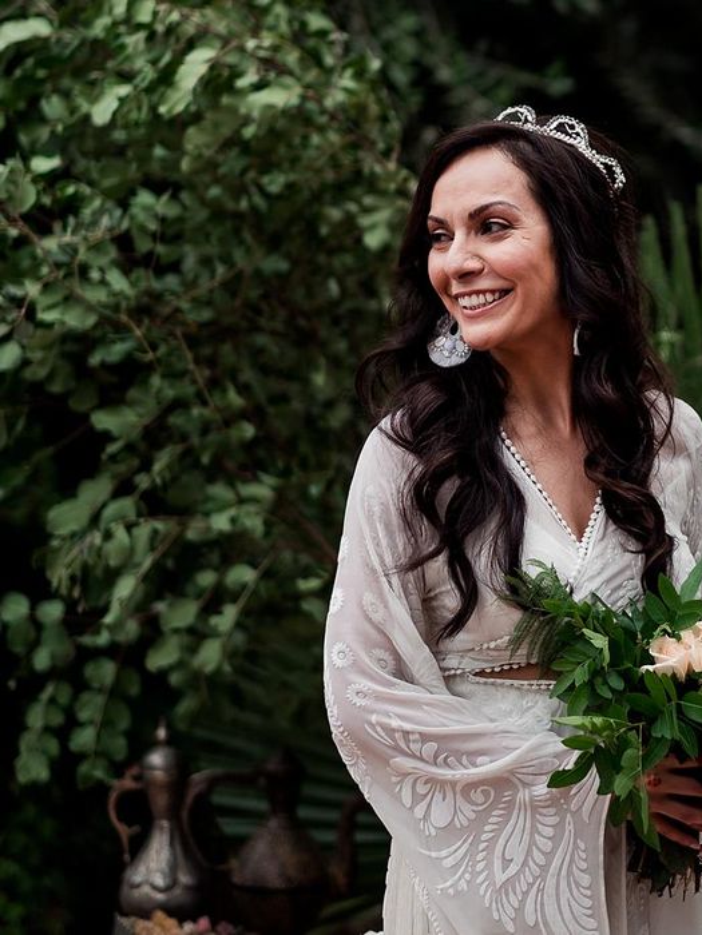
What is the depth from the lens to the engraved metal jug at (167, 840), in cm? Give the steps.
Edges: (161, 722), (174, 917)
Physical size parallel to the image plane ≈ 39.5 cm
Size in pixels = √((174 − 161)² + (917 − 722)²) = 195 px
Focal length ≈ 1720 px
Distance from the camera = focal length × physical size ÷ size in pixels = 1720 × 39.5 ÷ 195 = 348.4 cm
